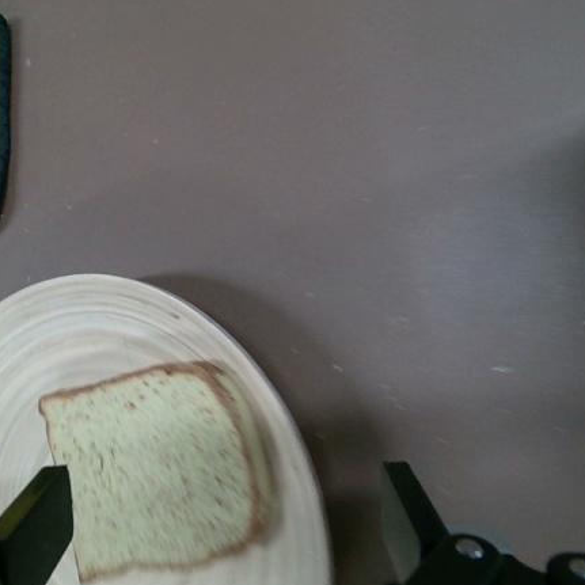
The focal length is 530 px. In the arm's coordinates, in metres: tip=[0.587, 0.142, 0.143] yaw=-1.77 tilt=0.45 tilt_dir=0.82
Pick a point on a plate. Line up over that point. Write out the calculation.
Plate: at (72, 330)
Where the gripper would land: (337, 414)
Gap right in the image ≈ -0.165 m
Gap up in the image ≈ 0.049 m
Image right, in the arm's axes = (cos(yaw), sin(yaw)) = (cos(-1.77), sin(-1.77)) = (-0.198, -0.980)
Image up, in the arm's axes = (-sin(yaw), cos(yaw)) = (0.980, -0.198)
Move = gap right × image right + gap up × image up = -0.165 × (-0.198, -0.980) + 0.049 × (0.980, -0.198) = (0.081, 0.152) m
Target = tip + move = (0.587, 0.142) + (0.081, 0.152) = (0.668, 0.294) m
Length of the move = √(0.081² + 0.152²) = 0.172 m
Lined up already (within 0.02 m)? 0.172 ≥ 0.02, so no
